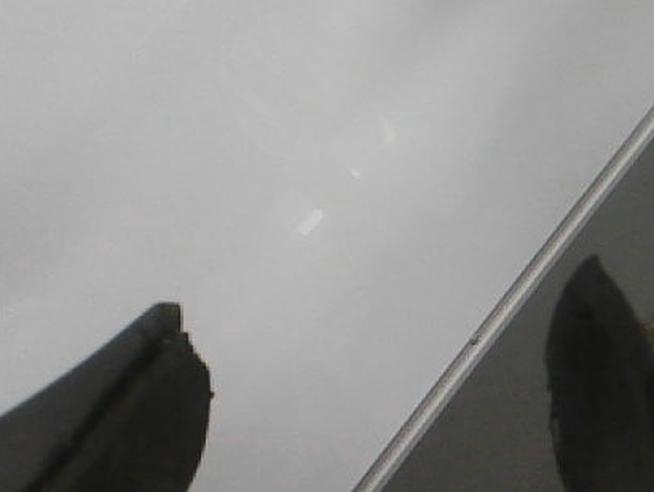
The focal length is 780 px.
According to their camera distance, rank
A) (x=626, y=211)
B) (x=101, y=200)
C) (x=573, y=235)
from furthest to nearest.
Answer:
(x=626, y=211) → (x=573, y=235) → (x=101, y=200)

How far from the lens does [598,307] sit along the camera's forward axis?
0.349 feet

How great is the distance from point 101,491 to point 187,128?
0.850 feet

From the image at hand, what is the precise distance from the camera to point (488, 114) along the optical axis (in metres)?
0.416

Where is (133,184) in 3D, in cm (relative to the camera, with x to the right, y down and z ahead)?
(-8.0, -2.6, 33.0)

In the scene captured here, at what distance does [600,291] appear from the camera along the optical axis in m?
0.110

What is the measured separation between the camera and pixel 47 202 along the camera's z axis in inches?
12.48

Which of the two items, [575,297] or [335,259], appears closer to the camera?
[575,297]

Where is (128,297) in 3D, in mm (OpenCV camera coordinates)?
(-85, 22, 345)

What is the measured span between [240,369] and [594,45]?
0.270 meters

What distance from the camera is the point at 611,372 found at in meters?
0.099

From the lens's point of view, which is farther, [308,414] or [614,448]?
[308,414]

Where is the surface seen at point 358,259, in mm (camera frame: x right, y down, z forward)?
(16, 7, 401)

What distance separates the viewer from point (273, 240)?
0.372 meters

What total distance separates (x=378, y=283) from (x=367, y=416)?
3.09 inches

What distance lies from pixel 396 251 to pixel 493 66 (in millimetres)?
112

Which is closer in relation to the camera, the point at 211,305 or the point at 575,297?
the point at 575,297

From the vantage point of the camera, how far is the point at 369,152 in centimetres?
38.4

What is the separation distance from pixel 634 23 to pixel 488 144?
0.413 feet

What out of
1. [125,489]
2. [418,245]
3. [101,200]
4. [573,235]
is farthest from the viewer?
[573,235]

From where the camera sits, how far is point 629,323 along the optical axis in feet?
0.336

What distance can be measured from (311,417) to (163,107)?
0.183 m

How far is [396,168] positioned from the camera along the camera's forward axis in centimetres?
39.6
